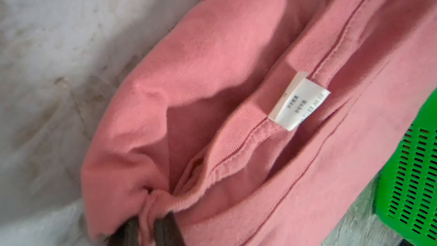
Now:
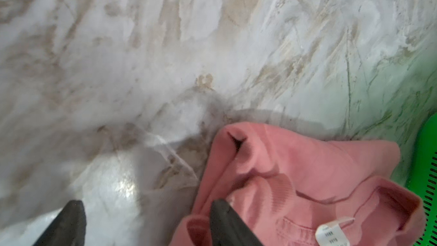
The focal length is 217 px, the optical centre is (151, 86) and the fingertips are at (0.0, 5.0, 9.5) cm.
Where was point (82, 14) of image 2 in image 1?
out of view
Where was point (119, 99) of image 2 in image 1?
[80, 47]
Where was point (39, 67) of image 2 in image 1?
out of view
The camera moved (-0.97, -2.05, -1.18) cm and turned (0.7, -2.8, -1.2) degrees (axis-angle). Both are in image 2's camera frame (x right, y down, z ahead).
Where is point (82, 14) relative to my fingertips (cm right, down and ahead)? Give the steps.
Same point in image 1: out of view, so can't triangulate
Depth ≈ 8.9 cm
Right of the camera ≈ -2.8 cm
Down from the camera ≈ -2.8 cm
Offset = (right, down, depth) − fingertips = (-2.8, -2.8, 8.9) − (0.0, 5.0, 9.5) = (-2.8, -7.8, -0.6) cm
Between the fingers? no
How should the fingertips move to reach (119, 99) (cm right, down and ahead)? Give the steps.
Same point in image 1: (80, 47)
Lens distortion: small
Without the rotation = (80, 47) rotated by (-0.7, 2.8, 1.2) degrees = (92, 49)
Disparity in y = 49 − 99 = -50 px
Pixels from centre = 49 − 86 = -37 px
Depth = (focal length × move down − pixels from centre × move ahead) ÷ disparity = (217 × (-2.05) − (-37) × (-1.18)) ÷ (-50) = (-444.85 − 43.66) ÷ (-50) = -488.51 ÷ (-50) = 9.8 cm
Right of the camera = (x − centre x) × depth ÷ focal length = (119 − 151) × 9.8 ÷ 217 = -1.4 cm
Down from the camera = (y − centre y) × depth ÷ focal length = (99 − 86) × 9.8 ÷ 217 = 0.6 cm
Offset = (right, down, depth) − fingertips = (-1.4, 0.6, 9.8) − (0.0, 5.0, 9.5) = (-1.4, -4.4, 0.3) cm
Between the fingers? no
